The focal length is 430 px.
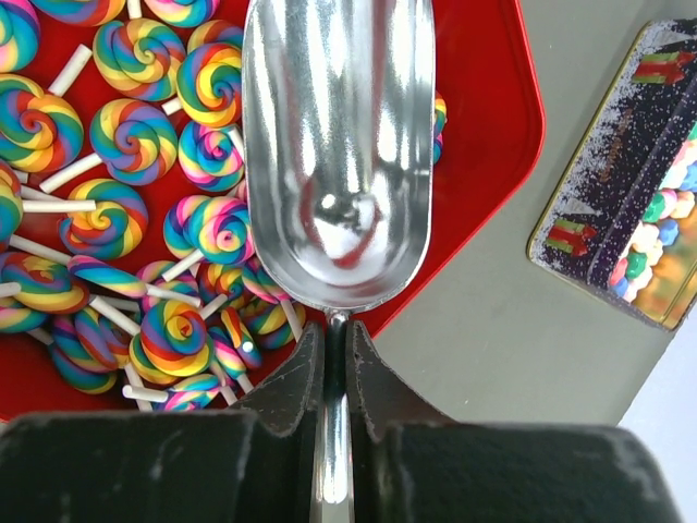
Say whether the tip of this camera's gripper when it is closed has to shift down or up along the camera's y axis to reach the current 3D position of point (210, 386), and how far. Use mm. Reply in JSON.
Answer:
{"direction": "down", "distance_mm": 22}

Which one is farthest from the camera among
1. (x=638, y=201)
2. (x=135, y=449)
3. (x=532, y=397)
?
(x=532, y=397)

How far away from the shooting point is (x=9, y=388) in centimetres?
10.9

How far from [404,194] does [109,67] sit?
3.85 inches

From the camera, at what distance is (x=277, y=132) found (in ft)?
0.432

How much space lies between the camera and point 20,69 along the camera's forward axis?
117mm

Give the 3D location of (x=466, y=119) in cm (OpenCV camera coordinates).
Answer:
(5.1, -6.3, 18.5)

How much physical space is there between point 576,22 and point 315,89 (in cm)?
18.9

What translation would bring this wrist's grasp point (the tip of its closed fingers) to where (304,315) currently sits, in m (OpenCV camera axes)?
(-0.014, 0.000, 0.020)

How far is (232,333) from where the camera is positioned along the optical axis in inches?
6.24

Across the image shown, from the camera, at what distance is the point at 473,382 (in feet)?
1.040

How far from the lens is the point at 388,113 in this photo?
0.134 meters

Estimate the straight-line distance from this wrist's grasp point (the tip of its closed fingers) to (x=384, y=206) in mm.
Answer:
44

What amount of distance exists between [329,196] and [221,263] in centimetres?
5.2

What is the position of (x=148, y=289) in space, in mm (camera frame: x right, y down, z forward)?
(-68, 8, 145)

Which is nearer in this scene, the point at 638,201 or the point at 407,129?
the point at 407,129

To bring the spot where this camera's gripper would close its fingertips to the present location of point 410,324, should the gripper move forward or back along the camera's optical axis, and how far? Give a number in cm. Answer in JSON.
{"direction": "forward", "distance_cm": 10.5}

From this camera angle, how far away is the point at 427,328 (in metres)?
0.264

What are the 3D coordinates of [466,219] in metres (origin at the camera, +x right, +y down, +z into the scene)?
(0.047, -0.018, 0.169)

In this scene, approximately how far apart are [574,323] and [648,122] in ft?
0.596

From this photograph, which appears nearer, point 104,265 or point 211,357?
point 104,265

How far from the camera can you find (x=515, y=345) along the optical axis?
1.082ft

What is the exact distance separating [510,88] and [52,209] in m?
0.160

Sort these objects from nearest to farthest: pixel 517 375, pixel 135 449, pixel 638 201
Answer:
1. pixel 135 449
2. pixel 638 201
3. pixel 517 375

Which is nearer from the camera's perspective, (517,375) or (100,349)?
(100,349)

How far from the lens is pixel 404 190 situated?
139 mm

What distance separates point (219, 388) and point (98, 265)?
0.196 feet
